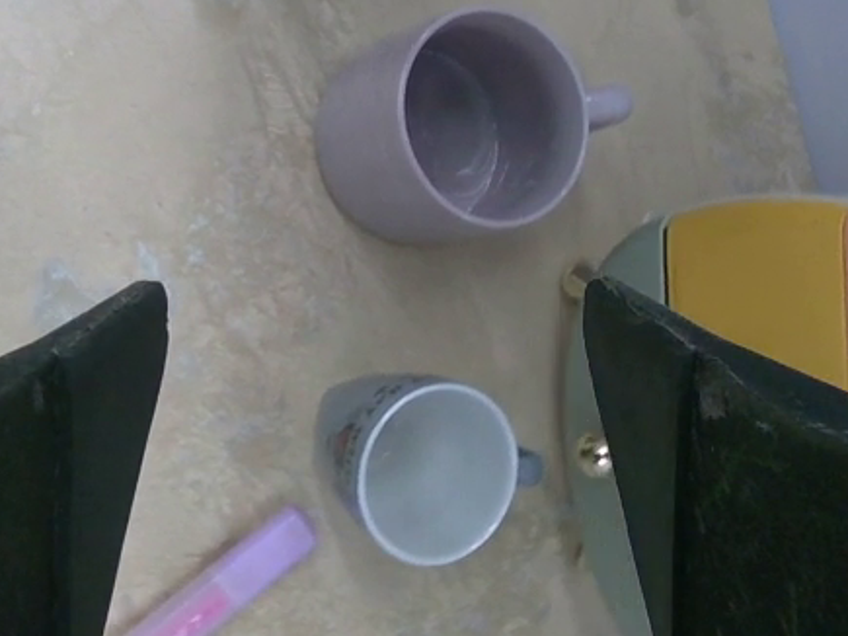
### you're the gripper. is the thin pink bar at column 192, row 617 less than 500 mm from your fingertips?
yes

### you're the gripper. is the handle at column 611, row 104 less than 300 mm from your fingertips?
yes

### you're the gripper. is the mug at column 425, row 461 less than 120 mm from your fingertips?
no

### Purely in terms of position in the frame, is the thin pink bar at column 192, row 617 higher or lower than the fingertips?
lower

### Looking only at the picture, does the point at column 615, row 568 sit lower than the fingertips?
yes

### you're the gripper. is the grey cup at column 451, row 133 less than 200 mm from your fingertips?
no

